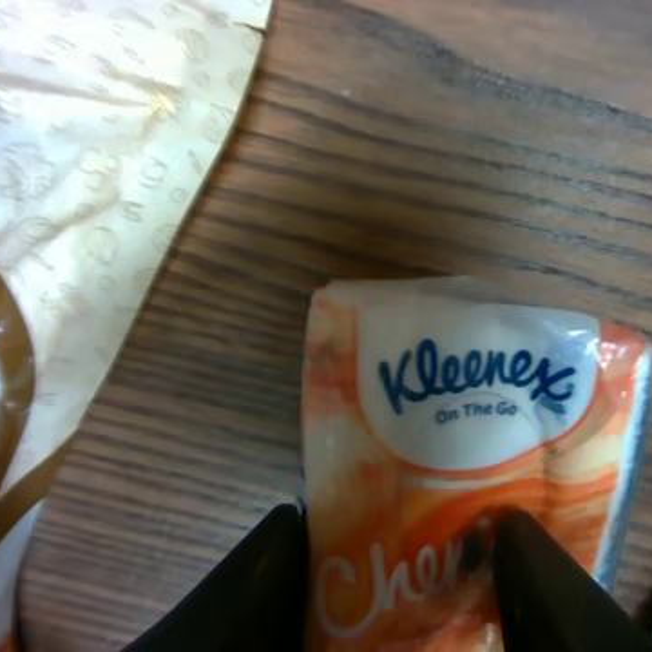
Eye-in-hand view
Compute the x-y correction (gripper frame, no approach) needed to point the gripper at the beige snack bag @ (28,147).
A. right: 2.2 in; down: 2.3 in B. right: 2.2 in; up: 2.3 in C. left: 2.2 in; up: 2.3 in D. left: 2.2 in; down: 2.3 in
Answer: C. left: 2.2 in; up: 2.3 in
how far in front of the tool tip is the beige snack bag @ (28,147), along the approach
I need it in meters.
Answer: 0.015 m
